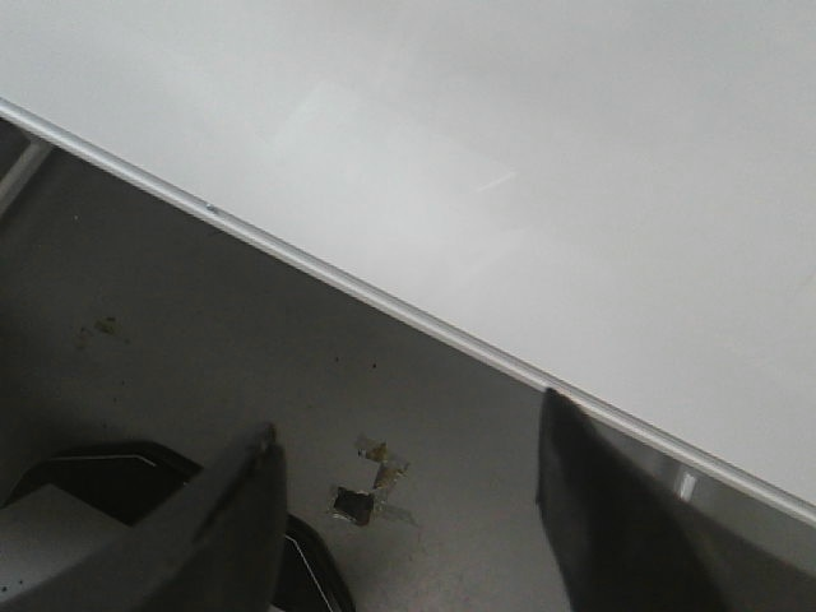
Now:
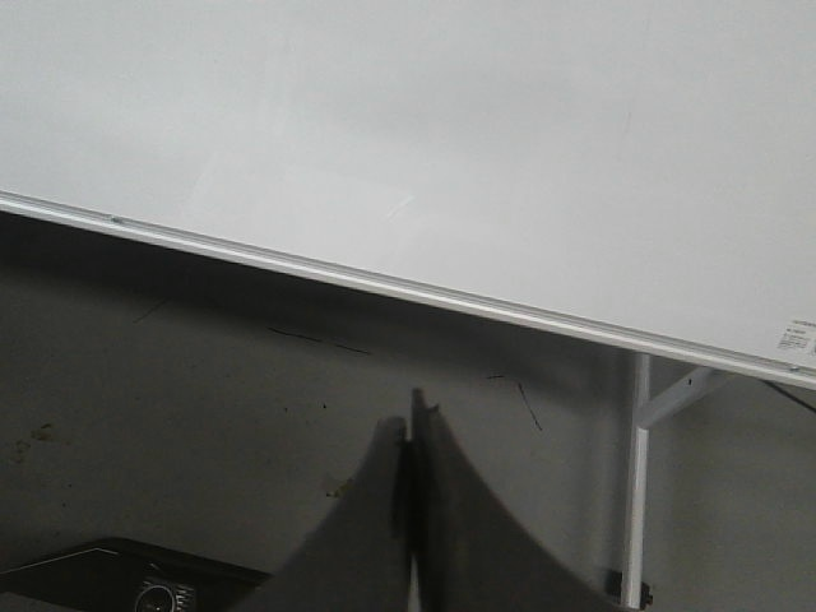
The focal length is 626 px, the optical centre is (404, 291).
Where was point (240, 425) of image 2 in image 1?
[290, 364]
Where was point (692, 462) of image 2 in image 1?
[733, 515]
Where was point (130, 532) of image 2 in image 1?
[170, 440]
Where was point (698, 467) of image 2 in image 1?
[736, 521]
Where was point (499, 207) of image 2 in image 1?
[626, 313]
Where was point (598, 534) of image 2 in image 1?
hidden
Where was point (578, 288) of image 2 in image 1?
[689, 414]
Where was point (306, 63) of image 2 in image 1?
[452, 113]
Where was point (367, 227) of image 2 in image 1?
[472, 290]
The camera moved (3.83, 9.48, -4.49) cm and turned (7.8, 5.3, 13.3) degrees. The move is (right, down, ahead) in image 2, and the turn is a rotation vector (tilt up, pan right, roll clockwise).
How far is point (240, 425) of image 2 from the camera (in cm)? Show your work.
In image 1: (290, 364)
Lens distortion: small
With the camera's turn undone = (290, 364) rotated by (-7.8, -5.3, -13.3) degrees = (256, 487)
Parallax in y = 487 - 425 = 62 px
Pixels from centre = 487 - 291 = 196 px
Depth = (focal length * move down - pixels from centre * move ahead) / parallax = (626 * 9.48 - 196 * (-4.49)) / 62 = (5934.48 - (-880.04)) / 62 = 6814.52 / 62 = 109.9 cm
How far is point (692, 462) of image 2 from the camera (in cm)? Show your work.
In image 1: (733, 515)
Lens distortion: small
With the camera's turn undone = (733, 515) rotated by (-7.8, -5.3, -13.3) degrees = (729, 525)
Parallax in y = 525 - 462 = 63 px
Pixels from centre = 525 - 291 = 234 px
Depth = (focal length * move down - pixels from centre * move ahead) / parallax = (626 * 9.48 - 234 * (-4.49)) / 63 = (5934.48 - (-1050.66)) / 63 = 6985.14 / 63 = 110.9 cm
